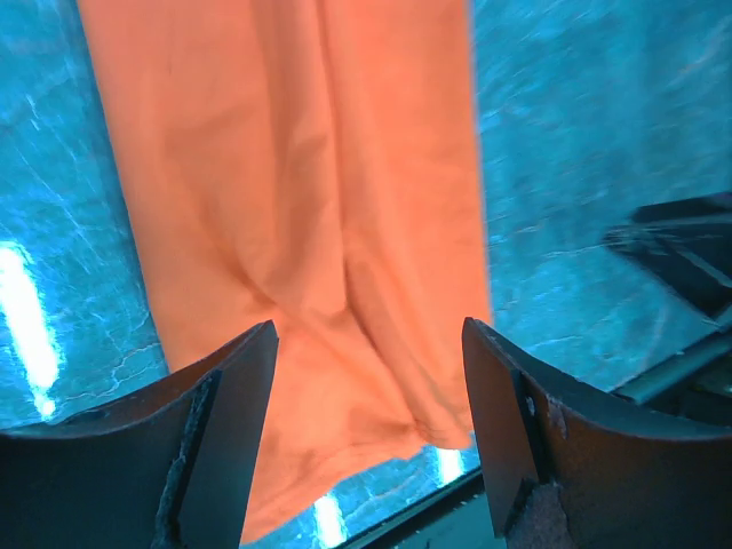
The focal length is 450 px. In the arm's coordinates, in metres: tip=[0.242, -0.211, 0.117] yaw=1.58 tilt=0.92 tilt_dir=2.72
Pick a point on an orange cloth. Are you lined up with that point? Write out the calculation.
Orange cloth: pixel (293, 136)
Going straight down, the gripper lands at: (282, 302)
Offset right in the image ~ 0.009 m
Offset up in the image ~ 0.085 m
Image right, in the arm's axes = (cos(yaw), sin(yaw)) = (cos(1.58), sin(1.58)) = (-0.009, 1.000)
Image up, in the arm's axes = (-sin(yaw), cos(yaw)) = (-1.000, -0.009)
Move = offset right * image right + offset up * image up = 0.009 * (-0.009, 1.000) + 0.085 * (-1.000, -0.009) = (-0.085, 0.008) m
Target = tip + move = (0.242, -0.211) + (-0.085, 0.008) = (0.157, -0.203) m
Distance to move = sqrt((-0.085)**2 + 0.008**2) = 0.085 m
Lined up (within 0.02 m)? 0.085 >= 0.02, so no
